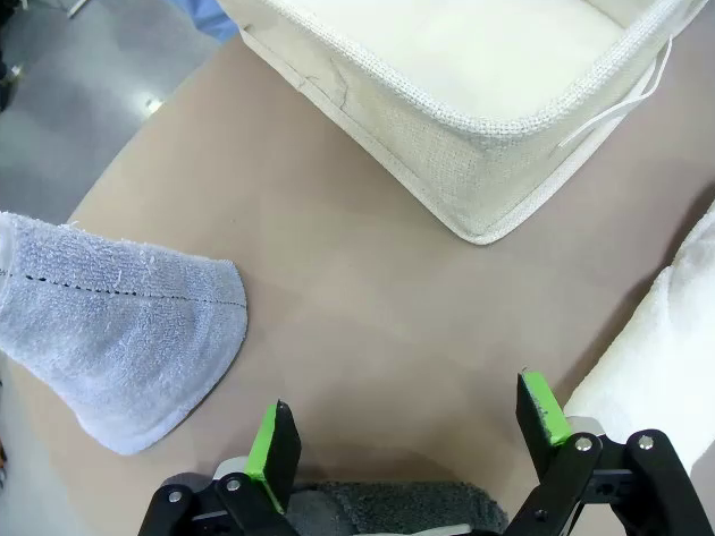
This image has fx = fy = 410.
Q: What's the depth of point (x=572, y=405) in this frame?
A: about 7.0 in
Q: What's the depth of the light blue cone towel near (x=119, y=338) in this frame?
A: about 7.0 in
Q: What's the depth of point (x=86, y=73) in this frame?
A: about 67.0 in
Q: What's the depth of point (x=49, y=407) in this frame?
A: about 12.4 in
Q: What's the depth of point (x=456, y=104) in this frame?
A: about 9.9 in
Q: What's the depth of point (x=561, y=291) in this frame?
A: about 9.0 in
